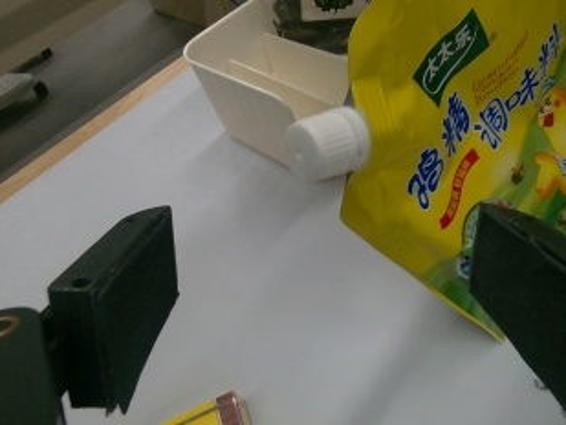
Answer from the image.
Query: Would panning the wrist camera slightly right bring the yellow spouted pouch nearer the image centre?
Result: yes
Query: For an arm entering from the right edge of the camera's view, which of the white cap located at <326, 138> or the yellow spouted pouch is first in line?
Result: the yellow spouted pouch
